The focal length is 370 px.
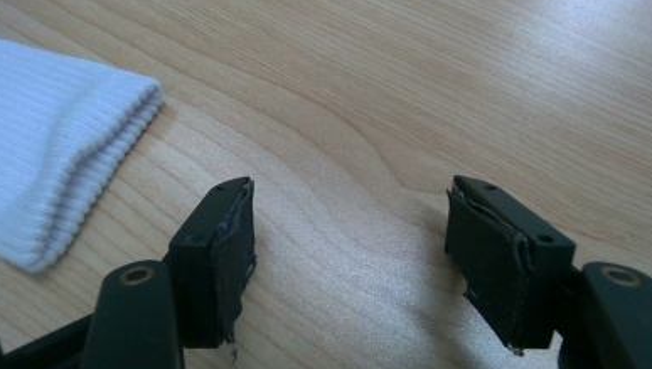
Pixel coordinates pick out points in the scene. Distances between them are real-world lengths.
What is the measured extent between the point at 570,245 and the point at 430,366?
2.01 inches

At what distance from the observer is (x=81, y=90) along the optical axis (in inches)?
4.93

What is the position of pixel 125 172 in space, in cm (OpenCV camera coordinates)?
(-6.7, -0.4, 12.0)

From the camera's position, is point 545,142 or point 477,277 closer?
point 477,277

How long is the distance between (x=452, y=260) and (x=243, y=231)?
0.062 meters

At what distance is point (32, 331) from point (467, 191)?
121 millimetres

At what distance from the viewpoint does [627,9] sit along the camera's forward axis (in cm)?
15.5

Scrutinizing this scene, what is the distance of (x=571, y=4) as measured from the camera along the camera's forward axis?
15.6 centimetres

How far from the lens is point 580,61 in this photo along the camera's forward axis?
5.59 inches

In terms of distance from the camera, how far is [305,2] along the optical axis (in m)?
0.156

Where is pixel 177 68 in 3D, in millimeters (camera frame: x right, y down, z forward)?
(-57, -45, 140)

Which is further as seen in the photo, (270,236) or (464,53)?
(464,53)

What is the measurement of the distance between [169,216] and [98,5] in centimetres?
10.9

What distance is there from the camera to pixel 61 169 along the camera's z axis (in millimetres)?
105

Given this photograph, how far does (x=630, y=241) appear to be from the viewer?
111 millimetres

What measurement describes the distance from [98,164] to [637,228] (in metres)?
0.169

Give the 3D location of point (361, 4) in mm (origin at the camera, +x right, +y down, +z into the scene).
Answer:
(15, -77, 156)

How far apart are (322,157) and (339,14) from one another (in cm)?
7.0

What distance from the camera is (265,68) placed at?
14.0 cm

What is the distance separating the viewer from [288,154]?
12.3 cm

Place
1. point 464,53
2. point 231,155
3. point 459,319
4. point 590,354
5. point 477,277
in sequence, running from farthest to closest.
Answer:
point 464,53, point 231,155, point 459,319, point 477,277, point 590,354

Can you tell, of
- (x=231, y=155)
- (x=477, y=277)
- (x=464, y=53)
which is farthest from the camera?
(x=464, y=53)

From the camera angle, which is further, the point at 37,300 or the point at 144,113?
the point at 144,113
